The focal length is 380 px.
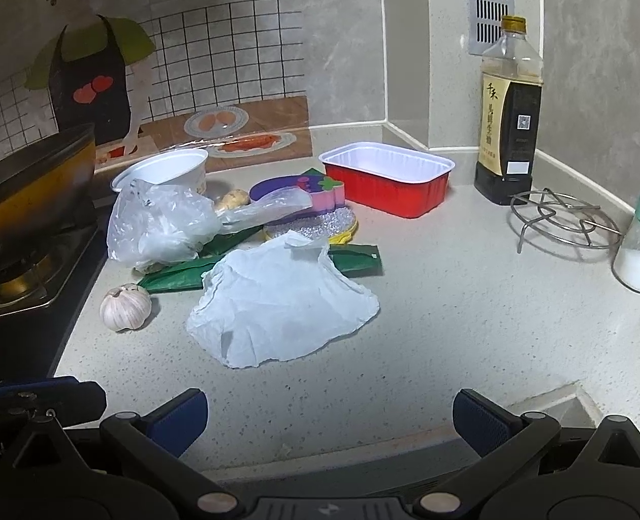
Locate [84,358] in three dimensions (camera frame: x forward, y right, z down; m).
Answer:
(0.289, -0.216, 0.083)

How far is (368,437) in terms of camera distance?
0.215 metres

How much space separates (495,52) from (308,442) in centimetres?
49.3

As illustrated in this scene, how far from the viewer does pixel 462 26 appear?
426 mm

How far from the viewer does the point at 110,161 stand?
62.4 cm

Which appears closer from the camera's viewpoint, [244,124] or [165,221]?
[165,221]

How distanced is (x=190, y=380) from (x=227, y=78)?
20.80 inches

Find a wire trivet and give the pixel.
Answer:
[563,221]

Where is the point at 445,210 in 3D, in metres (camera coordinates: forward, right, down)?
(0.470, 0.161, -0.066)

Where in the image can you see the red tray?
(387,176)

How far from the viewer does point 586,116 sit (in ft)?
1.311

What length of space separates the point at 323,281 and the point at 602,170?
402 millimetres

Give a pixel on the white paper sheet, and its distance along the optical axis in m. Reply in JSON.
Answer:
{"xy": [278, 302], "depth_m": 0.330}

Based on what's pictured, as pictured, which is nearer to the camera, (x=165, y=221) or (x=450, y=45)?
(x=165, y=221)

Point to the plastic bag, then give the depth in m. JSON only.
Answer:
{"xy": [157, 225], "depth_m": 0.357}

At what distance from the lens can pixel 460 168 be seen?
1.734 ft

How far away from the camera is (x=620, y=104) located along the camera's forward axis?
332 mm

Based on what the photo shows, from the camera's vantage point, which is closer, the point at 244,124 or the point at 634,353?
the point at 634,353

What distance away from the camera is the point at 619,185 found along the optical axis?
0.367m

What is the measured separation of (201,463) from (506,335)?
249 millimetres

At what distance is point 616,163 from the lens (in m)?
0.365
